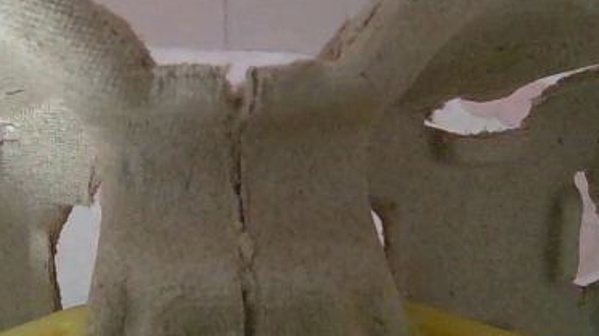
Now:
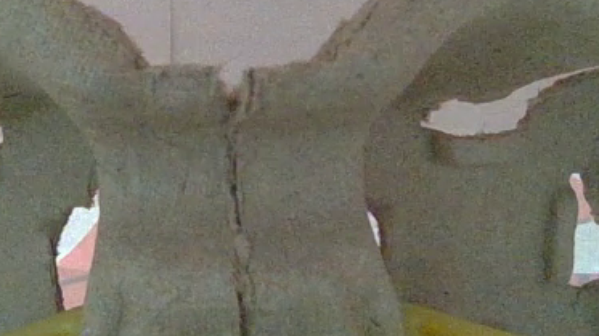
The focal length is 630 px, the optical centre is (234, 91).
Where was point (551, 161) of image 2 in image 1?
moved
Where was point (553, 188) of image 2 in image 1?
moved
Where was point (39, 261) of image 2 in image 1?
moved
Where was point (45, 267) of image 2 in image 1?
moved
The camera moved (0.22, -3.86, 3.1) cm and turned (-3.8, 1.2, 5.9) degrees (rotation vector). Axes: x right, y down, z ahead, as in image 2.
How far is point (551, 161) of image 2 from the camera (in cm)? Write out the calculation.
In image 1: it moved, so can't triangulate
Estimated depth ≈ 10.2 cm
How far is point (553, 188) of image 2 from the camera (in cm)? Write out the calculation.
In image 1: it moved, so can't triangulate
Estimated depth ≈ 10.2 cm
